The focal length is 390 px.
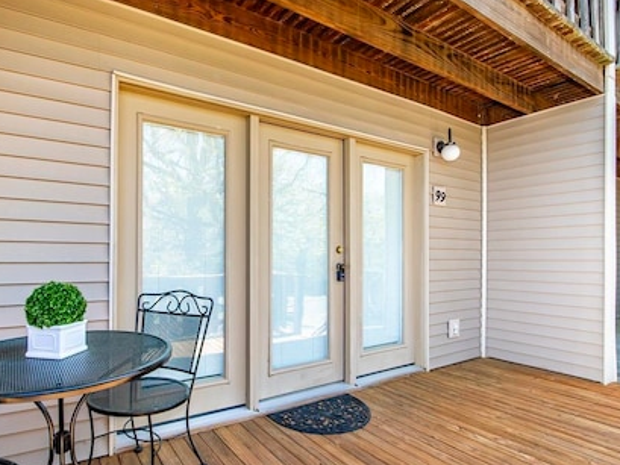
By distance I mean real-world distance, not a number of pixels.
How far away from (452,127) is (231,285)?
2915 millimetres

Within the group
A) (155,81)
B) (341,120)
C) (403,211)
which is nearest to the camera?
(155,81)

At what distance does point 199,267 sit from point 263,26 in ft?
5.60

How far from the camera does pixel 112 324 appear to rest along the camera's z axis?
201 cm

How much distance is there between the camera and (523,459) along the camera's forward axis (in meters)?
2.23

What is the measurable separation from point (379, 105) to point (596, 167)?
6.63 feet

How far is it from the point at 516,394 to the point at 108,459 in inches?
120

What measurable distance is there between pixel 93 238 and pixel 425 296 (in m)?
2.97

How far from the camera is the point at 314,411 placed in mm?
2697

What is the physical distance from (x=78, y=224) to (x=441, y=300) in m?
3.32

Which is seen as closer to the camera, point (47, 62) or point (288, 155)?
point (47, 62)

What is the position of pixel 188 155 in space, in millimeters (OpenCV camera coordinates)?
(-816, -502, 2517)

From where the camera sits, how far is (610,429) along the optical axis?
2.69 m

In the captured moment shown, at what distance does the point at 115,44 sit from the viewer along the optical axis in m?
2.15

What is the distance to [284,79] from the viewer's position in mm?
2900

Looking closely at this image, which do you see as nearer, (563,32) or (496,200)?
(563,32)

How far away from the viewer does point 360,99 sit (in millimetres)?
3391

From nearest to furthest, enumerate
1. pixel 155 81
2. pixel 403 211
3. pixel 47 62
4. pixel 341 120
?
pixel 47 62
pixel 155 81
pixel 341 120
pixel 403 211

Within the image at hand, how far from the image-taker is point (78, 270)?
6.36 ft

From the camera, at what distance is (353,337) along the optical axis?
3.27m

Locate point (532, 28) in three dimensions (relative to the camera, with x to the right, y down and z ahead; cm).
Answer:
(148, -138, 301)

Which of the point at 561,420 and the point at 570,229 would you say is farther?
the point at 570,229

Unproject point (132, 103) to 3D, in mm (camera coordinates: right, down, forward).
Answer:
(-1086, -773, 2286)
